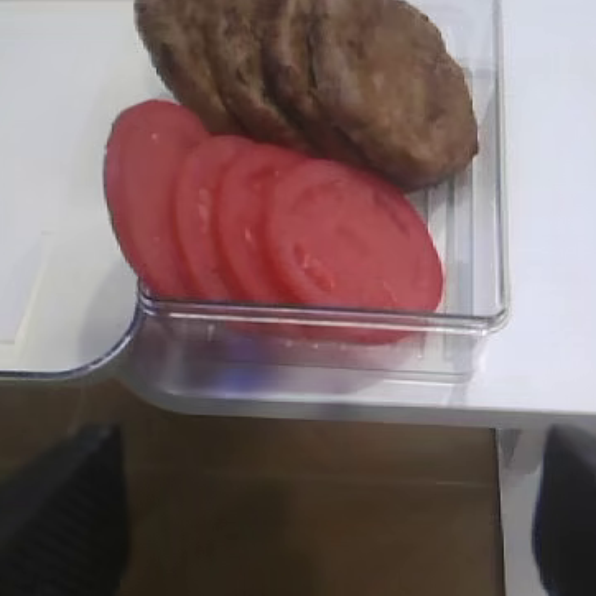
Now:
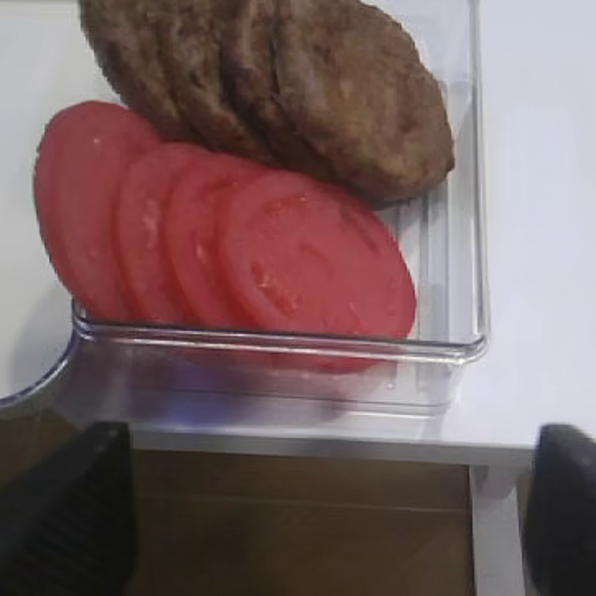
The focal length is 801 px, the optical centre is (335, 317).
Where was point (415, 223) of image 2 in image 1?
[442, 204]
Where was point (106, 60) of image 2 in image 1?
[159, 60]
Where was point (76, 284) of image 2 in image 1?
[141, 265]
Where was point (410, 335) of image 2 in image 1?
[438, 308]
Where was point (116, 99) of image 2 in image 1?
[169, 96]
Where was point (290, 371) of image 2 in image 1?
[329, 343]
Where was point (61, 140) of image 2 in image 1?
[125, 137]
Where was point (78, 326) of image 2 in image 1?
[142, 303]
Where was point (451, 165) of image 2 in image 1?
[476, 150]
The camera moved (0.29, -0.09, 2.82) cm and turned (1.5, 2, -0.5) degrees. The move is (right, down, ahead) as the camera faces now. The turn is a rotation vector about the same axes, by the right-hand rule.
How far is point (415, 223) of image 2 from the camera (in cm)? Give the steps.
In image 1: (442, 204)
Lens distortion: small
With the camera's turn undone = (442, 204) rotated by (-1.5, -2, 0.5) degrees = (414, 227)
Parallax in y = 227 - 223 = 4 px, too small to triangulate
Estimated depth: about 33.3 cm
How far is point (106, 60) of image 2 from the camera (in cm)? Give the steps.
In image 1: (159, 60)
Lens distortion: small
With the camera's turn undone = (159, 60) rotated by (-1.5, -2, 0.5) degrees = (133, 79)
Parallax in x = 133 - 106 = 27 px
Pixels from centre = 133 - 335 = -202 px
Depth = (focal length * move right - pixels from centre * move ahead) / parallax = (801 * 0.29 - (-202) * 2.82) / 27 = (232.29 - (-569.64)) / 27 = 801.93 / 27 = 29.7 cm
